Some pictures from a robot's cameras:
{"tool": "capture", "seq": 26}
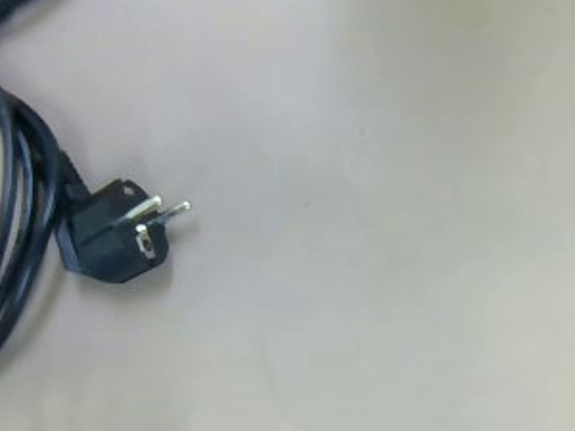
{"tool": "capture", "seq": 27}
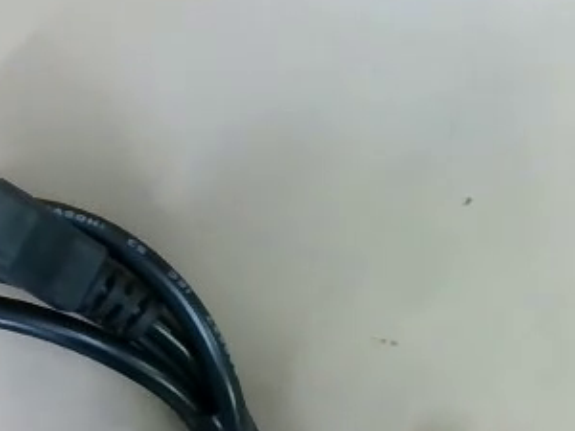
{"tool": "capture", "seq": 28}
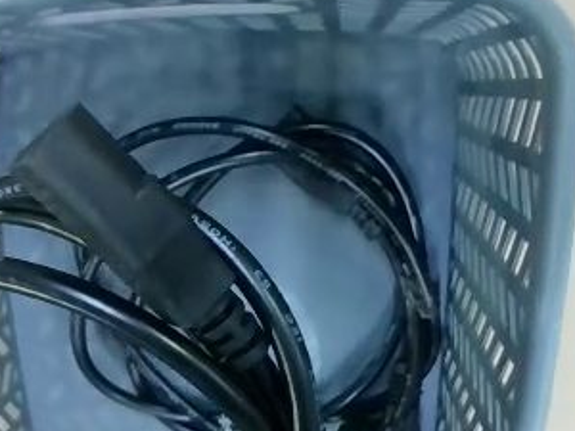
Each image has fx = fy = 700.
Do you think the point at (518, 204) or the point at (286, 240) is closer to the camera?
point at (518, 204)
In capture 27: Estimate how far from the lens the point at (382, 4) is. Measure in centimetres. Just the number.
14
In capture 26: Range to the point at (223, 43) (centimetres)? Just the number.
29
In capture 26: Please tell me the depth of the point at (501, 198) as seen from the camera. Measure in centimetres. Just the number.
28
